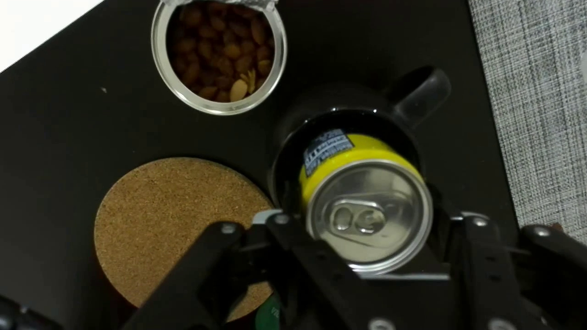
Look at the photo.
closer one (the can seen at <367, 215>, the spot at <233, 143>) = The can seen at <367, 215>
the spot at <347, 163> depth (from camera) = 14.0 cm
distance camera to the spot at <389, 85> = 25.3 cm
